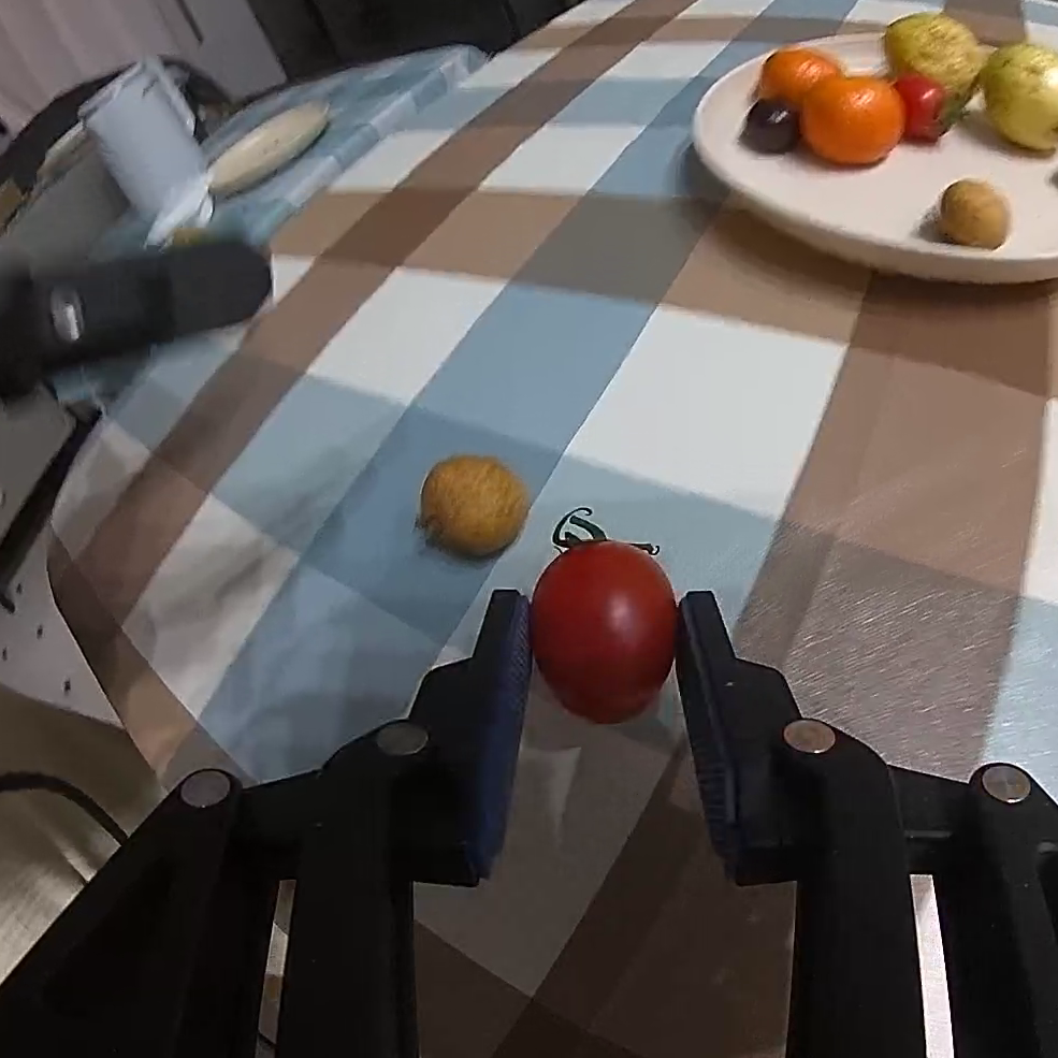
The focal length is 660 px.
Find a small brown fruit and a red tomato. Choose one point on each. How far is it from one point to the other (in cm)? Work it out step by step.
Small brown fruit: pixel (476, 505), depth ≈ 16.1 cm
Red tomato: pixel (602, 631), depth ≈ 11.4 cm
Gap in the image plane ≈ 3.6 cm
Depth gap = 16.1 - 11.4 = 4.7 cm
Straight-line distance = √(gap in the image plane² + depth gap²) = √(3.6² + 4.7²) = 5.9 cm
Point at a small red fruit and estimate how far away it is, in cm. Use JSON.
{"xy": [930, 112], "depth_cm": 22.3}
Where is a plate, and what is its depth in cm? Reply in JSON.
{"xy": [286, 135], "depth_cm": 71.2}
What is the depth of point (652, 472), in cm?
18.2
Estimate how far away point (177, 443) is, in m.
0.255
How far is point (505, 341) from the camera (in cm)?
23.1
